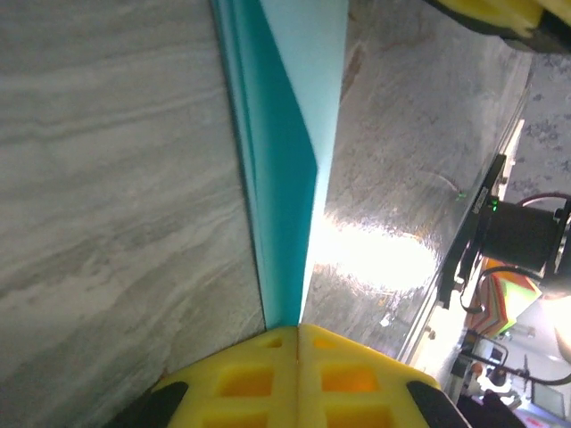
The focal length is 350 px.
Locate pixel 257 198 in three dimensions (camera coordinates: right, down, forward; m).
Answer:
(-0.007, -0.003, 0.072)

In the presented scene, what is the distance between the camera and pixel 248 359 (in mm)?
72

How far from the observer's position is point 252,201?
0.07 meters

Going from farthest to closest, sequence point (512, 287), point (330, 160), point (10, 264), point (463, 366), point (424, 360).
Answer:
point (463, 366), point (512, 287), point (424, 360), point (330, 160), point (10, 264)

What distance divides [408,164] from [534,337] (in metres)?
3.76

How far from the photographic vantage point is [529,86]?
1.678 ft

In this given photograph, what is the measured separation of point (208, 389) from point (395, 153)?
0.10 meters

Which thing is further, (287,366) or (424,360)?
(424,360)

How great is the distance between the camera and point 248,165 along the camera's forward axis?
0.222 ft

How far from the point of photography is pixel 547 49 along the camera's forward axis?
0.269ft

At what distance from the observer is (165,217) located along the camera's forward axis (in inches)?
2.19

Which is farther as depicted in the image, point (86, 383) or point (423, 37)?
point (423, 37)

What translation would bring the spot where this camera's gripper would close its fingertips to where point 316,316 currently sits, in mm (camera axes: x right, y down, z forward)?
(7, -2, 20)

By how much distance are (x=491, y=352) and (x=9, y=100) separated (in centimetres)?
389.3

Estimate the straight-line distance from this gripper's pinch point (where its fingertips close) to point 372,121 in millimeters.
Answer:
70

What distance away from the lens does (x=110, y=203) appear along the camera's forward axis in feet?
0.16

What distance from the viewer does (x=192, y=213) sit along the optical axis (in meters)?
0.06

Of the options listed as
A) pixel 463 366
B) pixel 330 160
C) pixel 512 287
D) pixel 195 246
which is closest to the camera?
pixel 195 246

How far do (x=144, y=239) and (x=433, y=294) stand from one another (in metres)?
0.29

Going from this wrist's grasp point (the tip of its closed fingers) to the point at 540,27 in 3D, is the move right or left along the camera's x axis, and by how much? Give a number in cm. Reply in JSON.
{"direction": "right", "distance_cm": 5.2}

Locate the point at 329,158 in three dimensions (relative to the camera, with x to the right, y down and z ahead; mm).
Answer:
(9, -13, 83)

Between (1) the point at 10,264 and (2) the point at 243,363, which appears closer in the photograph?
(1) the point at 10,264

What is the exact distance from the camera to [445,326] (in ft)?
1.38

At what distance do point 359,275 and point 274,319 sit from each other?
56 millimetres

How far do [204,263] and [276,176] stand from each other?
0.073 feet

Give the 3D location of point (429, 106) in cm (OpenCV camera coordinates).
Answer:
(6.1, -4.7, 15.1)

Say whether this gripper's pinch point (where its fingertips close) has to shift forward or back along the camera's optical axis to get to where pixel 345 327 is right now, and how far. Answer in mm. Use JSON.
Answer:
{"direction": "forward", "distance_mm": 46}
